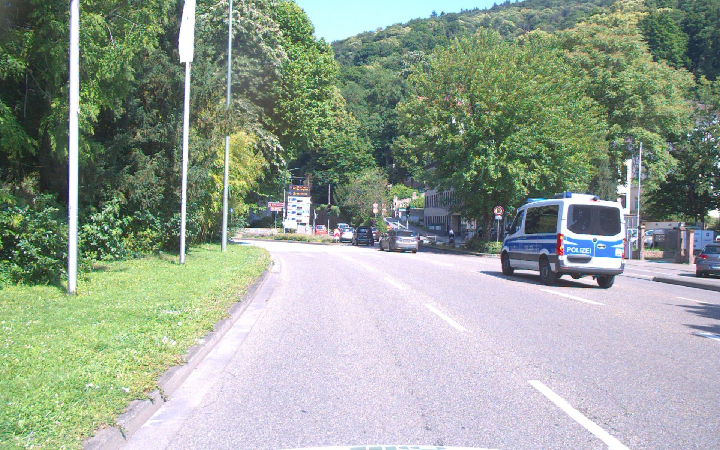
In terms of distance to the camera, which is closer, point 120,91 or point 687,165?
point 120,91

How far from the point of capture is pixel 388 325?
919 centimetres

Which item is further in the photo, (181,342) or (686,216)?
(686,216)

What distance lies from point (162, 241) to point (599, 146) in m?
39.0

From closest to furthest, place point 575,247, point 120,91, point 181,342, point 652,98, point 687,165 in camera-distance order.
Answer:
point 181,342 → point 120,91 → point 575,247 → point 652,98 → point 687,165

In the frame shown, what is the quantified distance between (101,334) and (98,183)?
305 inches

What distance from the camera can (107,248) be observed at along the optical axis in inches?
726

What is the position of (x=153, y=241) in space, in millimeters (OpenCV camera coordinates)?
(-7001, 631, 19938)

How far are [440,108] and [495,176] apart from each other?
7.63m

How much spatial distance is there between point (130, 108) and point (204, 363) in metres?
13.3

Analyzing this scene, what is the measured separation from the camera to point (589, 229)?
15771mm

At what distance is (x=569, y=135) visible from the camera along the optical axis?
140 feet

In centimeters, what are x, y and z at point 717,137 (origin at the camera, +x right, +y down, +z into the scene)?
(3205, -733, 5513)

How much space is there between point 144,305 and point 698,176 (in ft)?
192

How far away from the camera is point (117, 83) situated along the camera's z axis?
1304cm

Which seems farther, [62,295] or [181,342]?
[62,295]

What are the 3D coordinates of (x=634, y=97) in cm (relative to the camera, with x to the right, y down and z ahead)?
(2276, -1001, 5136)

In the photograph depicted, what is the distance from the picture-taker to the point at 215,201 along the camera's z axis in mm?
31790

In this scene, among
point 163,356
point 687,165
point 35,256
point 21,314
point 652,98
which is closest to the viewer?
point 163,356

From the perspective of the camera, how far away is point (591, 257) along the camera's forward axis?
16122 mm

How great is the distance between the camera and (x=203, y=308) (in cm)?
943

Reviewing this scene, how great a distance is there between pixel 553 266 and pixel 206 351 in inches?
458

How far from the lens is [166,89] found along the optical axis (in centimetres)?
1903
